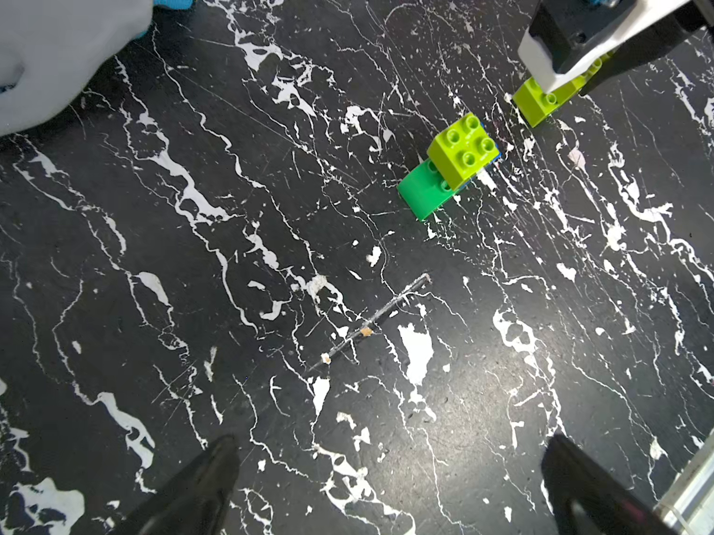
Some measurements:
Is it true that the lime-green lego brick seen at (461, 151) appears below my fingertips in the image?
no
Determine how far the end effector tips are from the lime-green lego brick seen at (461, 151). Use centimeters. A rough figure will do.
roughly 16 cm
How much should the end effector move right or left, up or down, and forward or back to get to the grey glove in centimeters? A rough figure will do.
21 cm left / 12 cm up / 16 cm forward
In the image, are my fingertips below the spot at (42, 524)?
no
